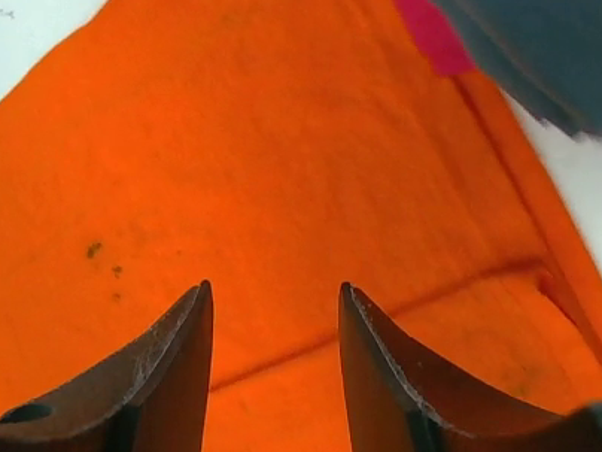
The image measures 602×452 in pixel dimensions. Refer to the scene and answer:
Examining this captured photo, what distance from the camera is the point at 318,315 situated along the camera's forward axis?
0.259 meters

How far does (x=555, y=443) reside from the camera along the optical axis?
40mm

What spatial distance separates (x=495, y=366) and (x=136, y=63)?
0.715 feet

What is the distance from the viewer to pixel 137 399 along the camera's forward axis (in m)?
0.079

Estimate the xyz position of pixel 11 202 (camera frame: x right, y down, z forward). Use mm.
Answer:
(-173, -14, 341)

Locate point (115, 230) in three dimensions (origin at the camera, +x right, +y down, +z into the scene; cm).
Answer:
(-9.9, 0.2, 30.7)

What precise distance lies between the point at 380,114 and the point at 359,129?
1.1 cm

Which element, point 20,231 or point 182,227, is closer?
point 182,227

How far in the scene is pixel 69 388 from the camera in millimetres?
85

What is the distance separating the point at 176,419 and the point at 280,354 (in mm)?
176

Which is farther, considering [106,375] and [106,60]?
[106,60]

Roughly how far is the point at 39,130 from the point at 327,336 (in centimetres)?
20.1

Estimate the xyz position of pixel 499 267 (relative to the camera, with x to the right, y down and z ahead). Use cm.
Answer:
(7.6, 1.6, 22.5)

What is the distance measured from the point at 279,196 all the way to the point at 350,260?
43mm

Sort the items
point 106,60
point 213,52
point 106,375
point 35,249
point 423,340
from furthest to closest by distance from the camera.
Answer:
point 35,249 → point 106,60 → point 213,52 → point 423,340 → point 106,375

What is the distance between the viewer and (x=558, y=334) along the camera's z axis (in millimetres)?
218

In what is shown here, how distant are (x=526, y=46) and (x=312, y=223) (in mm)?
143

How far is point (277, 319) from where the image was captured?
268 mm

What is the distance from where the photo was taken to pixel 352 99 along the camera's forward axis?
0.797 feet

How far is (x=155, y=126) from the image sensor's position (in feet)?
0.945

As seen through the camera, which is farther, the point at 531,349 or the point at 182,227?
the point at 182,227

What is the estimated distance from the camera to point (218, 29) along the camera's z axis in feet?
0.876

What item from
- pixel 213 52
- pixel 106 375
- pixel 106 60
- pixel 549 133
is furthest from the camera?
pixel 106 60
